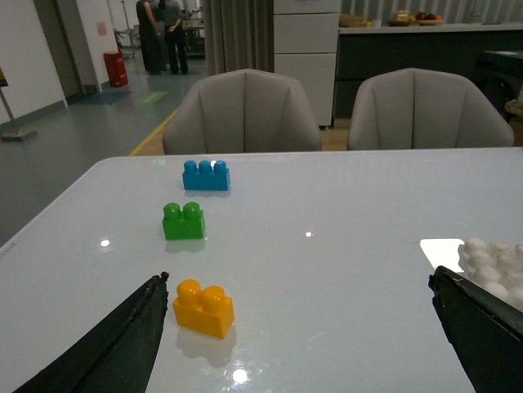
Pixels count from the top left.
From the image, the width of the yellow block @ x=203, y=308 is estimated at 72 mm.
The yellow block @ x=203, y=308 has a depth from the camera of 369 mm.
